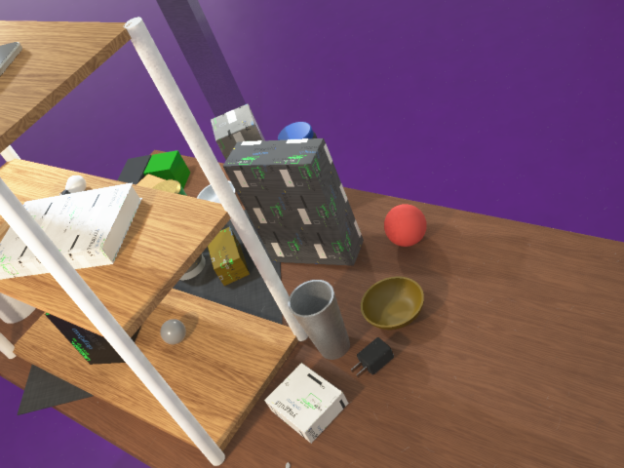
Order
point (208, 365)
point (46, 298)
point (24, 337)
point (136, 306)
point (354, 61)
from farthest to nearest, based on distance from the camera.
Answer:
point (354, 61) → point (24, 337) → point (208, 365) → point (46, 298) → point (136, 306)

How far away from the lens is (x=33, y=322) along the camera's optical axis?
1.306 meters

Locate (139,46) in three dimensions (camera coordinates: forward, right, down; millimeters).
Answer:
(732, -177, -193)

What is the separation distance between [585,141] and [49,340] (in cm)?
173.2

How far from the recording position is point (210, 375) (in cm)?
105.7

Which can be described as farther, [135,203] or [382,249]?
[382,249]

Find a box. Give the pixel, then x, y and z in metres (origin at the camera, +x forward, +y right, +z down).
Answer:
(306,402), at (0.949, -0.007, 0.225)

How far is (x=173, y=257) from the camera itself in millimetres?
858

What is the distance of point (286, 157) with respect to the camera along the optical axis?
3.371ft

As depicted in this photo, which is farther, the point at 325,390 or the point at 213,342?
the point at 213,342

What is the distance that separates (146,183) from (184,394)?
1.561 ft

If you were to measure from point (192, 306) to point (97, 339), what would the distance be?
16.2 cm

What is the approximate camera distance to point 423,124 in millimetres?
2584

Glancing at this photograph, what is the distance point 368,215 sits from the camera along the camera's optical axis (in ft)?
3.988

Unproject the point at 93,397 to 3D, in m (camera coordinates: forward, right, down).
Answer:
(1.123, -0.346, 0.258)

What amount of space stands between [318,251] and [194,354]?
0.253 m

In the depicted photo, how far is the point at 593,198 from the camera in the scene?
2.069 metres

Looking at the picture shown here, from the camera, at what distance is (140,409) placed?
41.55 inches
